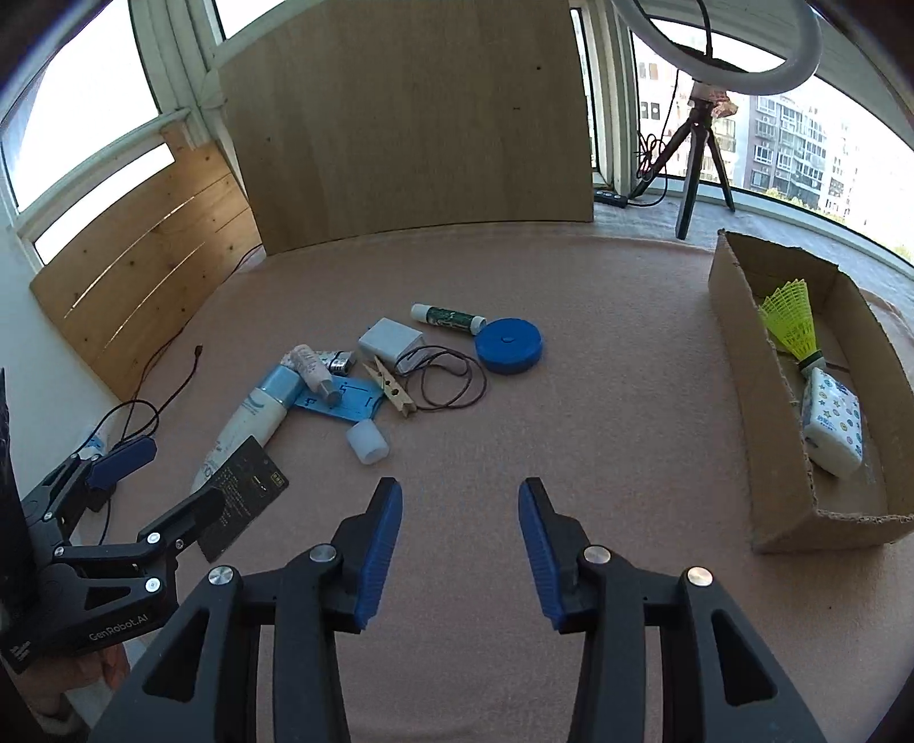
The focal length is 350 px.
* **the round blue tape measure measured width:** 49 millimetres.
* **camera-to-light blue cap at (284, 385) distance:** 264 millimetres.
* **the round blue tape measure depth from viewpoint:** 254 millimetres.
* **3D distance between the round blue tape measure at (509, 347) and the wooden clothespin at (379, 372):** 99 millimetres.
